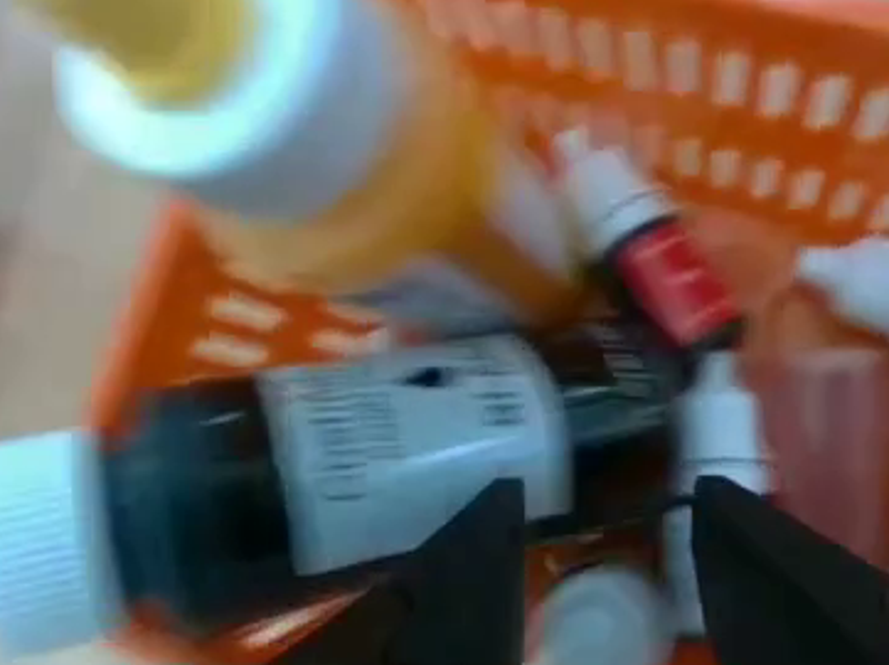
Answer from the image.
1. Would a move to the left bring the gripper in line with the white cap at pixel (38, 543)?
yes
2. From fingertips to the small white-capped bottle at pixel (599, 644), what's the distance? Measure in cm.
roughly 2.4 cm
